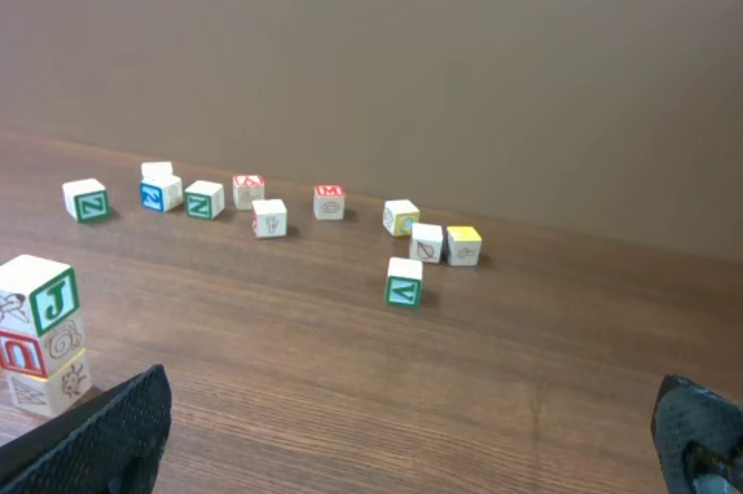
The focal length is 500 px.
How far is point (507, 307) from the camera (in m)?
0.461
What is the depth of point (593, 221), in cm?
62.8
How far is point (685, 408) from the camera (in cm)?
8.4
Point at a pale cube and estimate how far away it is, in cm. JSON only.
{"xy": [27, 290], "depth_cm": 25.5}
